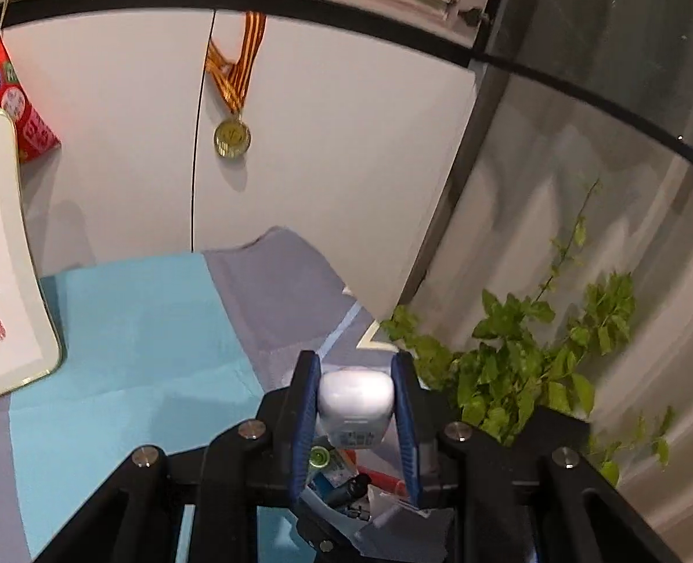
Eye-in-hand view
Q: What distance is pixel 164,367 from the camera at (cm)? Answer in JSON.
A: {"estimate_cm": 29.5}
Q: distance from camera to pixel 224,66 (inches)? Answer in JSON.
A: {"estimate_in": 17.0}
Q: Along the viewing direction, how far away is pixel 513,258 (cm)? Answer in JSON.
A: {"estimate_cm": 70.7}
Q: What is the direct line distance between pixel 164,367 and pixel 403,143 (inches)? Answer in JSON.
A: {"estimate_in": 22.8}
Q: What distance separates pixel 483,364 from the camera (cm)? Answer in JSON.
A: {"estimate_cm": 49.9}
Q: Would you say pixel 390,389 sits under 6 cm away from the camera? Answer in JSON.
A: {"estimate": false}
